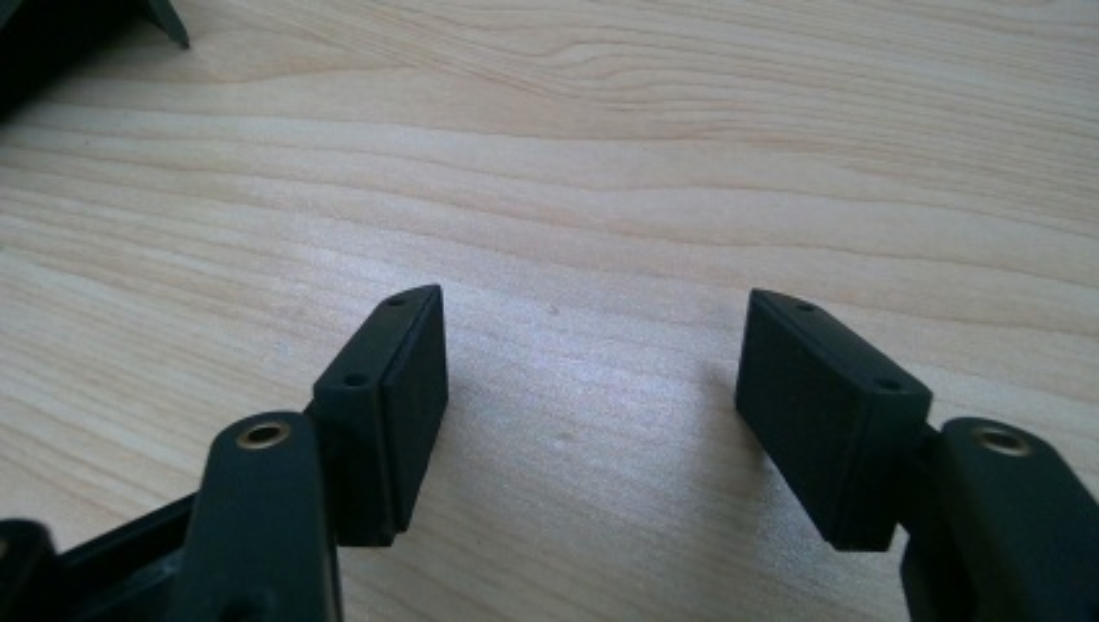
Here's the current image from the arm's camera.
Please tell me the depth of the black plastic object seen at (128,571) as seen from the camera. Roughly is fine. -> 68 millimetres.
